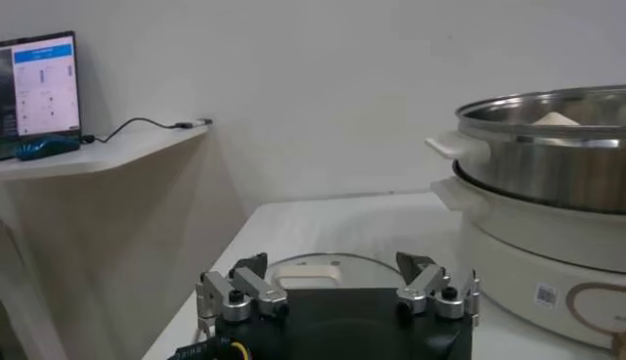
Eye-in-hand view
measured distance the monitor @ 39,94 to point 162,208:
387 mm
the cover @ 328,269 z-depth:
376 mm
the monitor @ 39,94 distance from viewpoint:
758 mm
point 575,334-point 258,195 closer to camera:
point 575,334
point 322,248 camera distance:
562 mm
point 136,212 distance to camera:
869 mm
